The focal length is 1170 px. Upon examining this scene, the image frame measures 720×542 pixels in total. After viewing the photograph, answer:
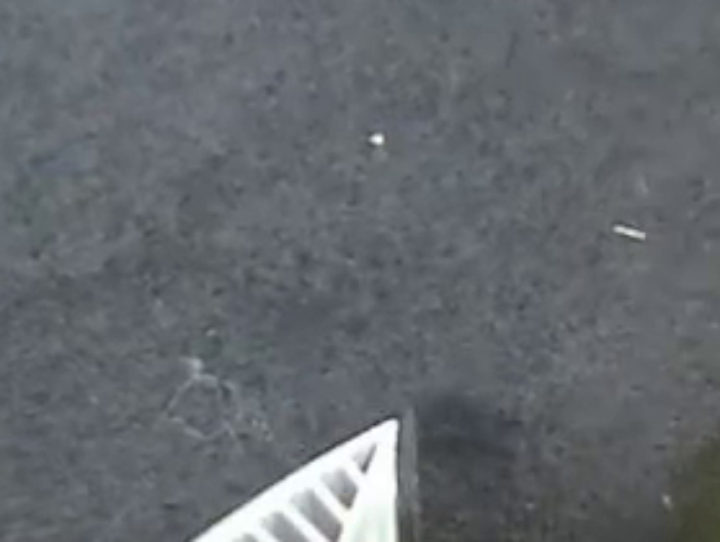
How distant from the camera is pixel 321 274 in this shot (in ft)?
0.400

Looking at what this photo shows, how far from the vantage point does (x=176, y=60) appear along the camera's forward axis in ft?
0.382

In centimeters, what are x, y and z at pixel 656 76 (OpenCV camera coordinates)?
(2.9, -1.9, 11.4)

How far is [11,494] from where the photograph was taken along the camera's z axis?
13.1cm

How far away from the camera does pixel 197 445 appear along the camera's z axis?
0.128m

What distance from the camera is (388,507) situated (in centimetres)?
11.2

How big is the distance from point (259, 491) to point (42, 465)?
2.3 cm

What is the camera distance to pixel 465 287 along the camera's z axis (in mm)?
121

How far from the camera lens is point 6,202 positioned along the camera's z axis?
122 millimetres

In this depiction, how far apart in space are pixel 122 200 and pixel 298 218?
1.8 centimetres

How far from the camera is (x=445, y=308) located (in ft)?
0.401

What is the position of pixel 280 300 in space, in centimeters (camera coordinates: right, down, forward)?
(-0.8, 0.3, 12.3)

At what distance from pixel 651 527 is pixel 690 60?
0.051m

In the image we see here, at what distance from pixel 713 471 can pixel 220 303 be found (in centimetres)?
5.6

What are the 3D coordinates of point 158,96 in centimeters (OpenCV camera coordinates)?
(-2.0, -1.7, 11.8)

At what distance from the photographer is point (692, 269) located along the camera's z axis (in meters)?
0.119

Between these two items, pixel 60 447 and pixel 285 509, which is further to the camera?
pixel 60 447

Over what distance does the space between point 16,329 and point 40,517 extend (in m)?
0.022
